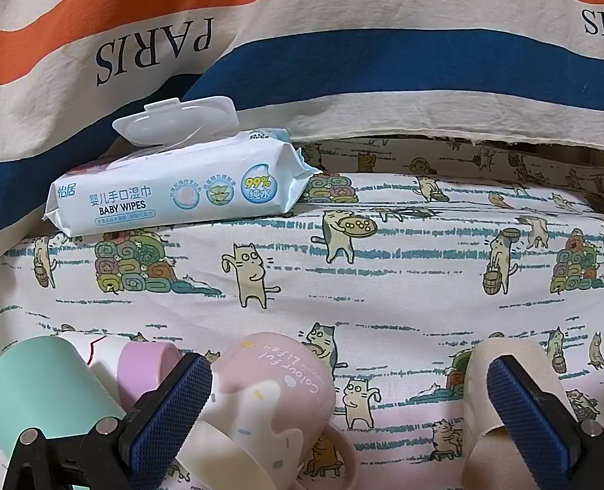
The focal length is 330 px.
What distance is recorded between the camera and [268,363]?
6.91 inches

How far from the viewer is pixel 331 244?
0.227 m

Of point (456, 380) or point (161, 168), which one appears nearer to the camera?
point (161, 168)

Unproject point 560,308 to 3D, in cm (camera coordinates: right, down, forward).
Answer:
(24.6, 5.9, 23.9)

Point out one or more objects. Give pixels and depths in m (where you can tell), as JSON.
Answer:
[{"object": "hanging striped cloth", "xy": [349, 38], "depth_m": 0.248}, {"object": "pink mug", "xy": [269, 417], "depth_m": 0.146}, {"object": "lilac cup", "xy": [146, 369], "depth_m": 0.203}, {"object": "beige cup", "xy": [480, 394]}, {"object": "mint cup", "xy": [39, 401]}]

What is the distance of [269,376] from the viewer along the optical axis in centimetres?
16.7

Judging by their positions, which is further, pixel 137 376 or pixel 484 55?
pixel 484 55

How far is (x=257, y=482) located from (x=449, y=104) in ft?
1.043

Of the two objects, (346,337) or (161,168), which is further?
(346,337)

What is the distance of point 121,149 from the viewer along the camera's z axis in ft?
0.903

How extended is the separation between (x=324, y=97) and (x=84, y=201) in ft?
0.732

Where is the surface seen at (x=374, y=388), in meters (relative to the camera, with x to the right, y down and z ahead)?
(0.058, 0.120, 0.252)

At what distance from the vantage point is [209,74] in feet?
0.854

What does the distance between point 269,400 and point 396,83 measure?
0.899ft

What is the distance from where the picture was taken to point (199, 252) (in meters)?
0.232

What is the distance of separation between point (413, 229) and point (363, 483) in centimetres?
18.0

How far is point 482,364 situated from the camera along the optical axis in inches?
7.65

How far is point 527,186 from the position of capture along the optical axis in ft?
1.065
